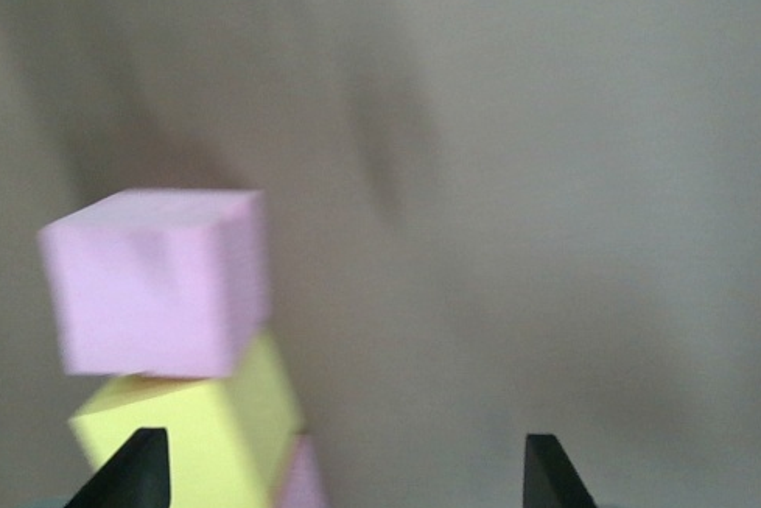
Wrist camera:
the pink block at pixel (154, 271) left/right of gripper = left
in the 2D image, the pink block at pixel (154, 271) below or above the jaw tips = above
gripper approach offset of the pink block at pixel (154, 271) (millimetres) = 55
